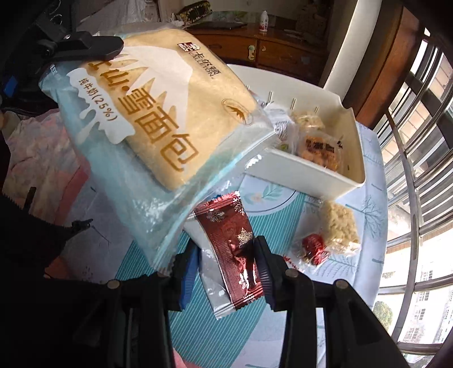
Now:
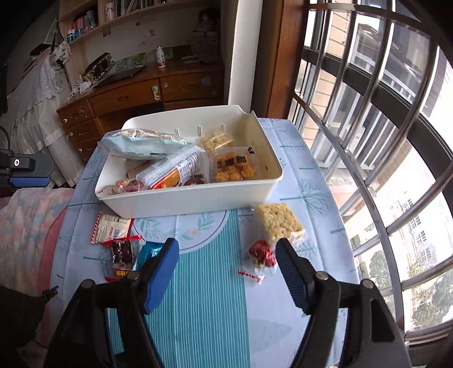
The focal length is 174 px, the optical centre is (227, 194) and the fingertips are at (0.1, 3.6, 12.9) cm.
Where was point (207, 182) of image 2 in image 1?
[292, 154]
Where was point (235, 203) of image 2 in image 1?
[309, 187]
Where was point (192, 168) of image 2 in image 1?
[278, 135]
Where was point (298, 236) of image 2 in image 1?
[353, 248]
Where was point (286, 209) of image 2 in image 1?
[350, 216]
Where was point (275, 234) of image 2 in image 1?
[336, 236]
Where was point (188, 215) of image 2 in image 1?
[257, 179]
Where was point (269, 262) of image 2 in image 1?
[315, 260]
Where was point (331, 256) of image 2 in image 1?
[362, 282]
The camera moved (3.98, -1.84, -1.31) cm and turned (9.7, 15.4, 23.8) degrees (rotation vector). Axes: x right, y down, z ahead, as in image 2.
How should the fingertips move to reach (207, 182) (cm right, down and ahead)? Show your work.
Same point in image 1: (292, 154)
Lens distortion: too large to triangulate
Depth by eye ≈ 30.4 cm
Right of the camera = (x - centre x) * depth / focal length = (207 - 227) * 30.4 / 174 = -3.5 cm
Down from the camera = (y - centre y) * depth / focal length = (182 - 194) * 30.4 / 174 = -2.1 cm
From the fingertips = (right, down, depth) - fingertips = (-3.5, -2.1, 30.4) - (0.1, 3.6, 12.9) = (-3.6, -5.7, 17.5) cm
Between the fingers? no
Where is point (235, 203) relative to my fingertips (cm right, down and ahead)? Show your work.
Same point in image 1: (309, 187)
Lens distortion: too large to triangulate
Depth by eye ≈ 30.2 cm
Right of the camera = (x - centre x) * depth / focal length = (235 - 227) * 30.2 / 174 = 1.4 cm
Down from the camera = (y - centre y) * depth / focal length = (203 - 194) * 30.2 / 174 = 1.6 cm
From the fingertips = (right, down, depth) - fingertips = (1.4, 1.6, 30.2) - (0.1, 3.6, 12.9) = (1.3, -2.0, 17.3) cm
Between the fingers? no
